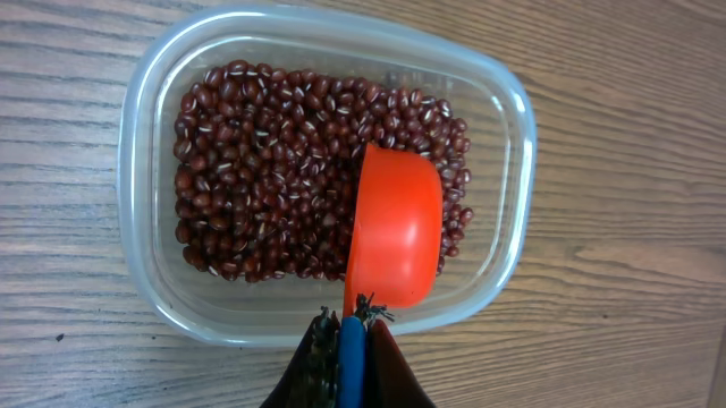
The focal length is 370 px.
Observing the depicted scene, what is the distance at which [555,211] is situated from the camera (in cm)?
27.5

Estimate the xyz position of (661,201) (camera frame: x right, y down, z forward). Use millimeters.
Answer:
(267, -1, 323)

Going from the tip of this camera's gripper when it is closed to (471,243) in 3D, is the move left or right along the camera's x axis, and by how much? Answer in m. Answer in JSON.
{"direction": "right", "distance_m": 0.076}

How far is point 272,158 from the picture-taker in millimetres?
158

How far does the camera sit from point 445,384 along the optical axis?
0.260 m

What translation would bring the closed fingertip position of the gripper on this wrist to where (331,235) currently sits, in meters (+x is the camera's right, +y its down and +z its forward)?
(-0.013, -0.020, 0.075)

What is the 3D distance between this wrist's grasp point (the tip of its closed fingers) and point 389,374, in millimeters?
32

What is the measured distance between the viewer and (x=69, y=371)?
173 mm

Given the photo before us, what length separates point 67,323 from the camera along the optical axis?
0.169m

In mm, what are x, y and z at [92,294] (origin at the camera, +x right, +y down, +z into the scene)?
(-126, 43, 171)

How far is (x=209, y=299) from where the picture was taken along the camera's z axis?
0.628 feet

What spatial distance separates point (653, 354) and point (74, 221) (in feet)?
1.566

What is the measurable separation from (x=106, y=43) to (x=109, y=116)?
0.031 m

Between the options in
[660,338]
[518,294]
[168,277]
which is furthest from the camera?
[660,338]

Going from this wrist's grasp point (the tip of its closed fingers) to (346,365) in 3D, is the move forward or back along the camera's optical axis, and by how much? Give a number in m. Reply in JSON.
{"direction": "back", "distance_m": 0.026}

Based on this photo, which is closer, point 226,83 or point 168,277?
point 226,83

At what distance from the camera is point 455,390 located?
0.265 metres

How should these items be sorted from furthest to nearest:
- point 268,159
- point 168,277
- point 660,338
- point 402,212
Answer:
point 660,338 → point 168,277 → point 268,159 → point 402,212

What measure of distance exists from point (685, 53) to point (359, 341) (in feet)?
1.265

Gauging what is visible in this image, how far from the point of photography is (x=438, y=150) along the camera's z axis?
17.5 cm

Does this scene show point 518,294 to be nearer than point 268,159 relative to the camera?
No

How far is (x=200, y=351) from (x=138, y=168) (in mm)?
125

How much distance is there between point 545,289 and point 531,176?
0.160 meters

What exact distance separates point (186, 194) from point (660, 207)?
1.248 ft

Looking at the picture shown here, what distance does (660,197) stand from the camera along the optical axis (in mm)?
322

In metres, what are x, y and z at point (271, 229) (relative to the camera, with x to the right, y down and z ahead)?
(-0.039, 0.012, 0.161)
